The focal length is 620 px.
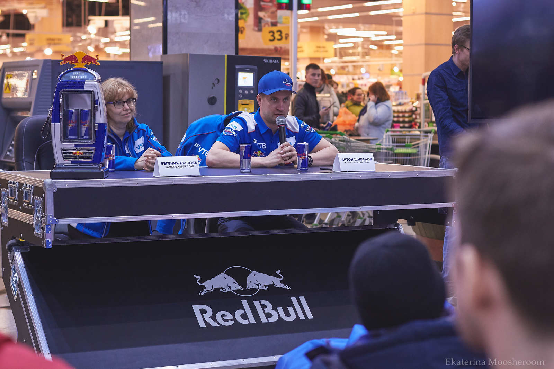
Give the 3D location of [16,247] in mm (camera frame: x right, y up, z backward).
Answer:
(-1245, -300, -2945)

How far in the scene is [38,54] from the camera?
19.4m

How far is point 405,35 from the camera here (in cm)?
1652

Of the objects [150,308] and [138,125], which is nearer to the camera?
[150,308]

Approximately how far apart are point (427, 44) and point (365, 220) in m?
10.9

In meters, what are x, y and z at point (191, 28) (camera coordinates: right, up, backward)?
(-0.81, 1.48, -5.86)

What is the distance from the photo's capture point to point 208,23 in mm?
5910

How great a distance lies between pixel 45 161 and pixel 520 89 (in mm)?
3152

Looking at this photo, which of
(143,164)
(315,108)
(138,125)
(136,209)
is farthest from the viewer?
(315,108)

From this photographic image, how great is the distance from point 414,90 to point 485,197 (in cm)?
1666

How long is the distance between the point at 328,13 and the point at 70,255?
1700cm

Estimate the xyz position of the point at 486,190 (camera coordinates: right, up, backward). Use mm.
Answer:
(185, -5, -544)

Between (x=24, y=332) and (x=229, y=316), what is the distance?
976 mm

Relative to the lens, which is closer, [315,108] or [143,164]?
[143,164]

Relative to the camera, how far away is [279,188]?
2.88 m

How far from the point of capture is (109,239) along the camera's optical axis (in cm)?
302

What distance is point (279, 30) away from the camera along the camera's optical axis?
12.2 metres

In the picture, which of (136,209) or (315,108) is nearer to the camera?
(136,209)

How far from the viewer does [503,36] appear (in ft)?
13.5

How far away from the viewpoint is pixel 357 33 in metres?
21.2

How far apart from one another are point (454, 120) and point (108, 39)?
54.8ft

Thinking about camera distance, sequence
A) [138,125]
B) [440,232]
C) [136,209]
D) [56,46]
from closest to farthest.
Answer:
[136,209], [138,125], [440,232], [56,46]

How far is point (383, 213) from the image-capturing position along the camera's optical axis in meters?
3.93
